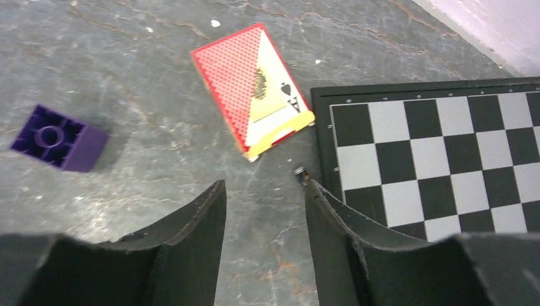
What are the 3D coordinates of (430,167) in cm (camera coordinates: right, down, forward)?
(14.5, 1.3, 24.4)

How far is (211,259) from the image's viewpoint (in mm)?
108

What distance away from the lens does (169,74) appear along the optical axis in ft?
0.74

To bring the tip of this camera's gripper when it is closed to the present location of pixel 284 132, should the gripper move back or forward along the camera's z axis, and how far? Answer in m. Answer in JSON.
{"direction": "forward", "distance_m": 0.069}

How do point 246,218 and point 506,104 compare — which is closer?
point 246,218

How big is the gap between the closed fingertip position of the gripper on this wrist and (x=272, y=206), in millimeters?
86

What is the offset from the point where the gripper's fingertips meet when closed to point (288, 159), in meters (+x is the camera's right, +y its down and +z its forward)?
(0.019, -0.012, 0.089)

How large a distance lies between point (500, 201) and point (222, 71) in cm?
27.8

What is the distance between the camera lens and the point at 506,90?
0.27m

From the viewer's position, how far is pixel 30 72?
0.21 meters

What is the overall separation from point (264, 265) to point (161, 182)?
0.350 ft

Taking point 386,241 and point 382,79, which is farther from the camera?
point 382,79

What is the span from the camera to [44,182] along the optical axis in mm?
199

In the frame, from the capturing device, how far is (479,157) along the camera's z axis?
25.6cm

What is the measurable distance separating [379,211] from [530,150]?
179mm

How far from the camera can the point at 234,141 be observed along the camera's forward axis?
231 millimetres

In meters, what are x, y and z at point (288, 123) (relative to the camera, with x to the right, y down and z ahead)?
(0.016, -0.024, 0.220)

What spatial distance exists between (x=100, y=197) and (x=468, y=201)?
0.31 m

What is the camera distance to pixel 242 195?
227 millimetres

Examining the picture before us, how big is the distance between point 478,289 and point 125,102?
23.8 centimetres

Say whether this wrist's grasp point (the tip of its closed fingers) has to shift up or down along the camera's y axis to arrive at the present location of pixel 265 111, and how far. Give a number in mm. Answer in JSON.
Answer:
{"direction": "up", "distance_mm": 50}

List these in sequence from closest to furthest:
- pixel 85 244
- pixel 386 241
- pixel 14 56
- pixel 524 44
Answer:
pixel 85 244 < pixel 386 241 < pixel 14 56 < pixel 524 44

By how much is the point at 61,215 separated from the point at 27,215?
0.071ft

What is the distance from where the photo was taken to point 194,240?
0.08 m

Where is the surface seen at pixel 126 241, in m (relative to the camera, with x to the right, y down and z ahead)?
(-0.035, 0.022, 0.067)

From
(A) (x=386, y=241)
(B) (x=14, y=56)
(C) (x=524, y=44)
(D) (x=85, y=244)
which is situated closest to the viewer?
(D) (x=85, y=244)

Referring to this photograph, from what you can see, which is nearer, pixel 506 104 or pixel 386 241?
pixel 386 241
